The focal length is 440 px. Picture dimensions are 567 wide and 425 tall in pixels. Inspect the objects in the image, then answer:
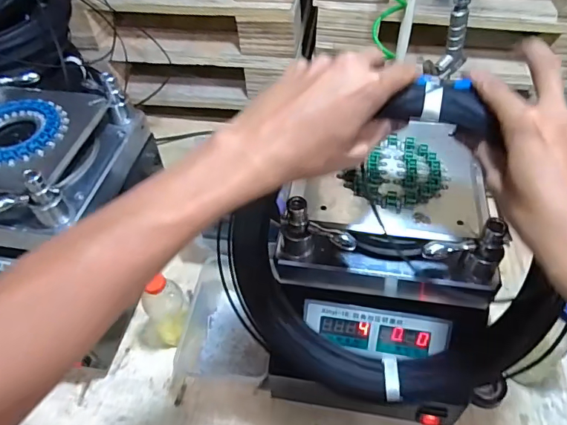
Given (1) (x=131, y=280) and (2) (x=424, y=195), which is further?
(2) (x=424, y=195)

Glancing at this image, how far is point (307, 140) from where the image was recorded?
0.30 meters

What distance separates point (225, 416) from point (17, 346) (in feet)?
1.26

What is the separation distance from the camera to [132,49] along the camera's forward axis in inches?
39.76

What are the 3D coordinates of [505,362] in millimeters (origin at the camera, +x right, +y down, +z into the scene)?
(196, 133, 390)

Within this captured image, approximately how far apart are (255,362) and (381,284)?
0.22m

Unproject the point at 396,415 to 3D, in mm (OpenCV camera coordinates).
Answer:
(136, 243, 535)

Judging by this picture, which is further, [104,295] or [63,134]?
[63,134]

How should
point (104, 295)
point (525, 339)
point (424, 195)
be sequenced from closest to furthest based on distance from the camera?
1. point (104, 295)
2. point (525, 339)
3. point (424, 195)

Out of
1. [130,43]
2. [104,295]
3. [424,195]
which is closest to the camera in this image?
[104,295]

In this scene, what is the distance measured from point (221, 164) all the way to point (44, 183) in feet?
0.85

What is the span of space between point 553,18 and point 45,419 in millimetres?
1034

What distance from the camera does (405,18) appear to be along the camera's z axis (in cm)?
75.9

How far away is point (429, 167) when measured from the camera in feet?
1.51

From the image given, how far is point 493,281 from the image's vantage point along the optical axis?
0.42 metres

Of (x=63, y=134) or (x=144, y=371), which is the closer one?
(x=63, y=134)

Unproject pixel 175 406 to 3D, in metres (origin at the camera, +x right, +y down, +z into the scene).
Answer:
(-0.139, 0.249, 0.583)

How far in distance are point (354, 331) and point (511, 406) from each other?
26.4 centimetres

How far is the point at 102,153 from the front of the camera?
562mm

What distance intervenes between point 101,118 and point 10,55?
0.30 m

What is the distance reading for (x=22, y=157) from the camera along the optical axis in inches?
19.48

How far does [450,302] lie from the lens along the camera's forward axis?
19.10 inches

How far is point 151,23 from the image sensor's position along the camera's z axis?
3.226 ft
